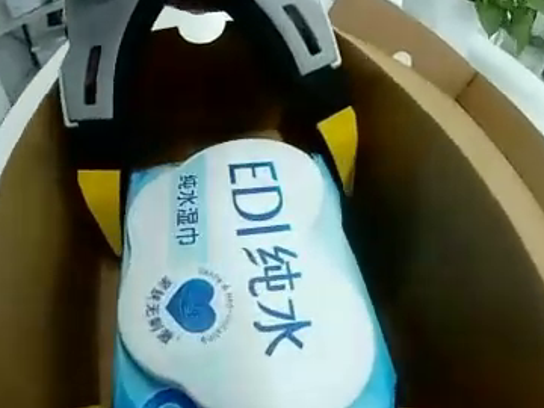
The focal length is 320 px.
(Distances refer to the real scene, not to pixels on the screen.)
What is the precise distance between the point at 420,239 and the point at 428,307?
0.027 m

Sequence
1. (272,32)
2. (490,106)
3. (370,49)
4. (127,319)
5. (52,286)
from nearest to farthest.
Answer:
(127,319) < (52,286) < (272,32) < (370,49) < (490,106)

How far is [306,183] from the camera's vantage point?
0.379 ft

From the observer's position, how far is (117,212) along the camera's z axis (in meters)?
0.128

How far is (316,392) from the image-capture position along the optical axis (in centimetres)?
6.8

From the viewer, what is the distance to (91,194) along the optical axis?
123 millimetres

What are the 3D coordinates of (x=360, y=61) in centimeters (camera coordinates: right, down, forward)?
(4.5, -7.5, 14.9)

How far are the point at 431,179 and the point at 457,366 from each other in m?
0.069

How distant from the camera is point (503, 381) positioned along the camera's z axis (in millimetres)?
68

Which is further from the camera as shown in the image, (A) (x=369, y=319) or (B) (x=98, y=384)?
(B) (x=98, y=384)

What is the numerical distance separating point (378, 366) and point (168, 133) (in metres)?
0.194

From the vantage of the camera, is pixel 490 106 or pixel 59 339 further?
pixel 490 106

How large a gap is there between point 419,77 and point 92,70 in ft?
0.658

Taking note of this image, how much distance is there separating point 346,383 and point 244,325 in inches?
1.23

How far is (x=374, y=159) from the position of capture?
146 mm

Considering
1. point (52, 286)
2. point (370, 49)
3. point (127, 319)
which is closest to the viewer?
point (127, 319)

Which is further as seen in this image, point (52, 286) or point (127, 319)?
point (52, 286)

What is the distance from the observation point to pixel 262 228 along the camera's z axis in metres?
0.099

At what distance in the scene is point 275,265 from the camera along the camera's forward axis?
0.091 m

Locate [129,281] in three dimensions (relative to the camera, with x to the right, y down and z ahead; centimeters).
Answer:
(-4.2, 2.2, 8.6)

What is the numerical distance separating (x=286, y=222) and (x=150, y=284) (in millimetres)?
46

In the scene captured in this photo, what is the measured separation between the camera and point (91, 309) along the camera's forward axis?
0.424 feet

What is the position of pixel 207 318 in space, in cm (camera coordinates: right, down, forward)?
(-1.7, 3.0, 7.9)
